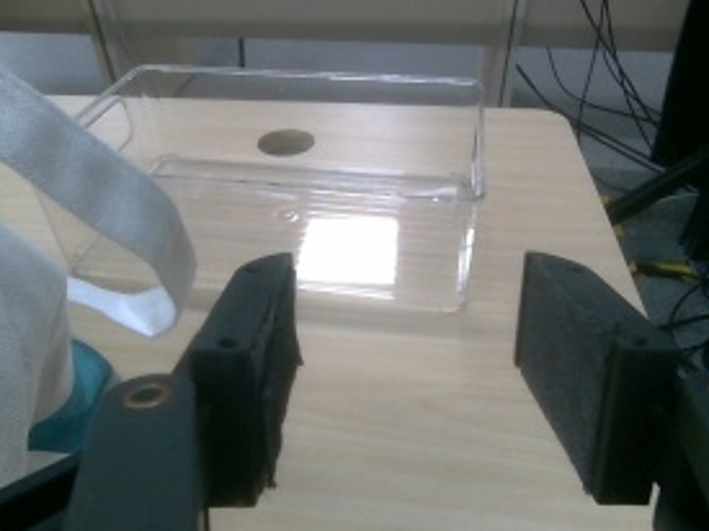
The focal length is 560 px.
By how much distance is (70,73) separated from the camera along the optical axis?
220.5 cm

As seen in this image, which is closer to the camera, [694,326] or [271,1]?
[694,326]

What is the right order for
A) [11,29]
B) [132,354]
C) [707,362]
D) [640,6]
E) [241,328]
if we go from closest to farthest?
[241,328], [132,354], [707,362], [640,6], [11,29]

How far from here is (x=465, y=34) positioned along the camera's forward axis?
1511 mm

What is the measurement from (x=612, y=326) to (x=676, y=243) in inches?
59.04

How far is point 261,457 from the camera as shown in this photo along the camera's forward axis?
76mm

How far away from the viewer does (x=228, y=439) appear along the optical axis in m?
0.07

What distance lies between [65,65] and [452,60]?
1.52 metres

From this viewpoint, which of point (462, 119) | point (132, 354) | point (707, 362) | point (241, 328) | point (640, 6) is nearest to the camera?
point (241, 328)

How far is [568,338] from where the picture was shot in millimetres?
84

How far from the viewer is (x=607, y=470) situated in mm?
76

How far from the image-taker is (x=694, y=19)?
1.08 meters

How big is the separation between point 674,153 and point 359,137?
1.12 m

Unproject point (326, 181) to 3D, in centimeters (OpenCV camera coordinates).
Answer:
(-2.2, -6.6, 44.2)

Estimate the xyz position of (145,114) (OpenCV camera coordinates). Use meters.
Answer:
(-0.160, -0.116, 0.429)

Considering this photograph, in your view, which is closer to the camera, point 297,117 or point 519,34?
point 297,117

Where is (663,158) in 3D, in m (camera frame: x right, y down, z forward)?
(0.730, -0.253, 1.310)

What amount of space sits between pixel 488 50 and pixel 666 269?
74.5 centimetres

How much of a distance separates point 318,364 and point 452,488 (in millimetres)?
94

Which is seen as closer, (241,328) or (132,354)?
(241,328)

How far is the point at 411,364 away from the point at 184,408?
0.794 feet

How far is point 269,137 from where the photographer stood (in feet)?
1.53

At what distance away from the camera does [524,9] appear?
1.43 meters
